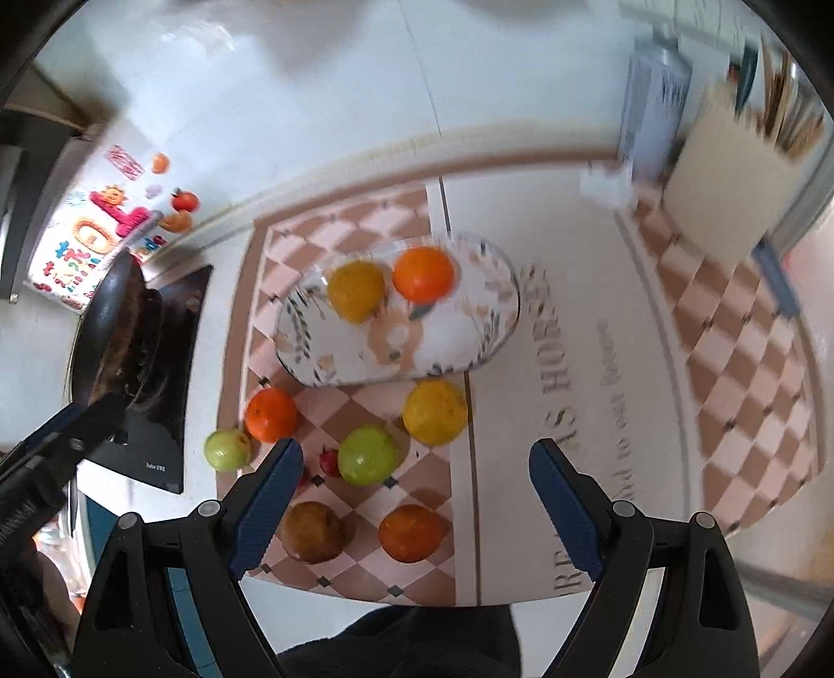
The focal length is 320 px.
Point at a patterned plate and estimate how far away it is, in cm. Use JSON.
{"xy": [469, 344], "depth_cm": 31.4}
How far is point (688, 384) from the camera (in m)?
0.25
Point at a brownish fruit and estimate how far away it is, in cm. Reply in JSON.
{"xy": [312, 532], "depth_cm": 25.3}
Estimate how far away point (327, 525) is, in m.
0.26
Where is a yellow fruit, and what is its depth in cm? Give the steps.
Pixel: (435, 411)
Endpoints: (416, 439), (455, 386)
Span in pixels = √((455 - 416)² + (439 - 386)²) = 66 px
True span ≈ 5.7 cm
Distance from the camera = focal length · true span / span in pixels = 320 · 5.7 / 66 = 27.6 cm
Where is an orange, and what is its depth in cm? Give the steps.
Pixel: (423, 274)
Endpoints: (394, 286), (454, 263)
Span in pixels = √((454 - 394)² + (286 - 263)²) = 64 px
True span ≈ 6.4 cm
Distance from the camera = focal length · true span / span in pixels = 320 · 6.4 / 64 = 32.0 cm
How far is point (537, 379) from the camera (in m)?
0.30
